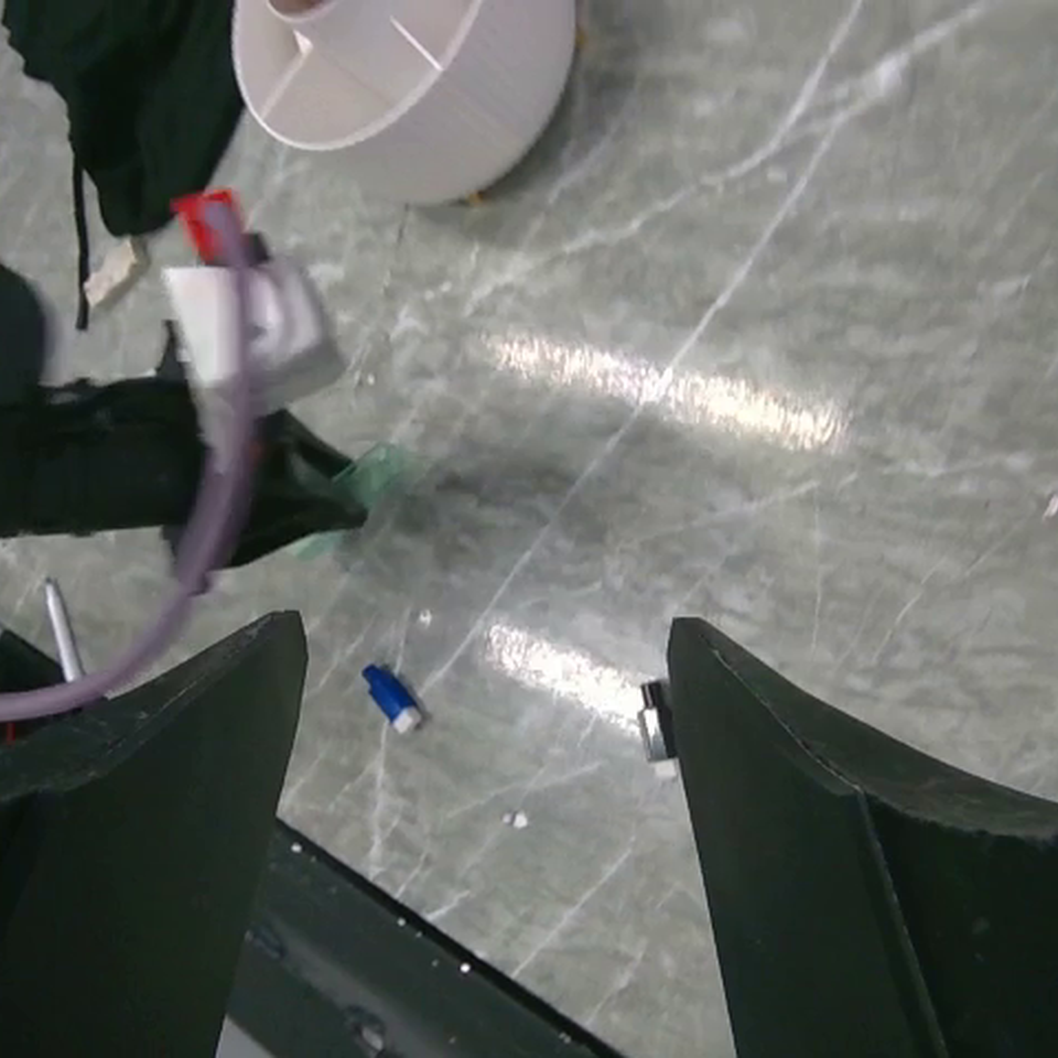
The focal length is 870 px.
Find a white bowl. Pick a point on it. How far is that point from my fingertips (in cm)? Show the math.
Where the fingertips would meet: pixel (481, 632), depth ≈ 14.9 cm
White bowl: pixel (419, 98), depth ≈ 35.2 cm
Forward = object depth − fingertip depth = 35.2 − 14.9 = 20.3 cm
Right of the fingertips ≈ -3.2 cm
Down from the fingertips ≈ -19.2 cm
Straight-line distance = √(forward² + right² + down²) = √(20.3² + (-3.2)² + (-19.2)²) = 28.1 cm
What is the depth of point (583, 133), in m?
0.42
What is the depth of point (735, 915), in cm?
10.4
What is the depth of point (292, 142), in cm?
39.0
